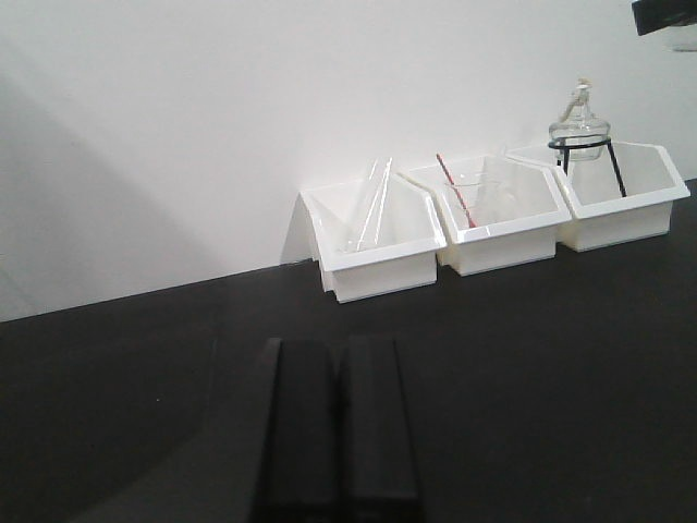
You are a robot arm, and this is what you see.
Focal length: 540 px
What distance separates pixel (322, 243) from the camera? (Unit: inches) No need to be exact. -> 25 inches
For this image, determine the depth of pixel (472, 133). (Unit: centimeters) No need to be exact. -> 85 centimeters
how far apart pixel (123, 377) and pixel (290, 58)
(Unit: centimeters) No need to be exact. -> 48 centimeters
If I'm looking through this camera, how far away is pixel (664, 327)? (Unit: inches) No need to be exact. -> 20 inches
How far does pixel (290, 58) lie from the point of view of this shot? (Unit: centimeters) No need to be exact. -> 78 centimeters
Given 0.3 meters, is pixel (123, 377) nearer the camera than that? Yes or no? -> no
